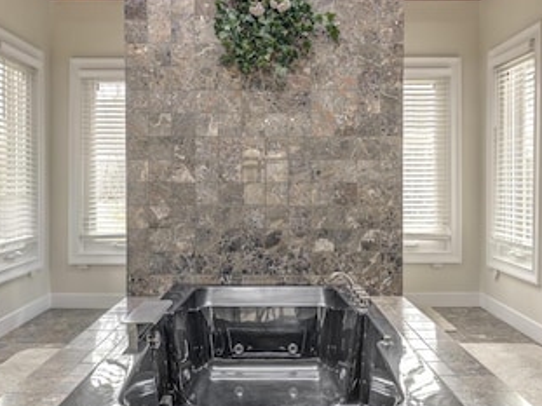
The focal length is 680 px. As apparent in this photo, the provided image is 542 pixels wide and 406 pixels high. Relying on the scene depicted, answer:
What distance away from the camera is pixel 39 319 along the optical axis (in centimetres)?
536

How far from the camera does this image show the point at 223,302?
143 inches

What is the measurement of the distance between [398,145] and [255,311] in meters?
1.41

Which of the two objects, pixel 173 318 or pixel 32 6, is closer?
pixel 173 318

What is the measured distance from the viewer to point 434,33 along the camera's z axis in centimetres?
591

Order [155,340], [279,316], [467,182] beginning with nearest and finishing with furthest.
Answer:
1. [155,340]
2. [279,316]
3. [467,182]

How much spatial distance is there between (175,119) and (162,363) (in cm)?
185

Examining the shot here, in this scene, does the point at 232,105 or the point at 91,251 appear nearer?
the point at 232,105

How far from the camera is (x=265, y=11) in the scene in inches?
160

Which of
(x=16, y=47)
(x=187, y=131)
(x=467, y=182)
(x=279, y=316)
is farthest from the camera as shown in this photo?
(x=467, y=182)

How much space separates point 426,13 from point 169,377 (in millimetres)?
4283

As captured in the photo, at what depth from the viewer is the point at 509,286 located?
528 centimetres

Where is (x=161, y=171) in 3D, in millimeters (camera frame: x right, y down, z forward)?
(-676, -193, 4163)

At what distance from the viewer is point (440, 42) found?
232 inches

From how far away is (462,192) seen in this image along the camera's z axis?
19.4ft

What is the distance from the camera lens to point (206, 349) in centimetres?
339

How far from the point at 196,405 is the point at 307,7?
2.42 metres

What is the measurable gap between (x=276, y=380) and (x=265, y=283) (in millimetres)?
992

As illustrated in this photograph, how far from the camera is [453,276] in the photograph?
5.97 metres

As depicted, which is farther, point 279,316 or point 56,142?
point 56,142

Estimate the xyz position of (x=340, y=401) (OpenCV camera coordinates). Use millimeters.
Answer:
(292, 835, 2886)

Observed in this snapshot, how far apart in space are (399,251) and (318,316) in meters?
0.92

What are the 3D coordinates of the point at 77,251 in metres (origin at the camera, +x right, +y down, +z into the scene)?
(-1.67, 0.42, 5.84)
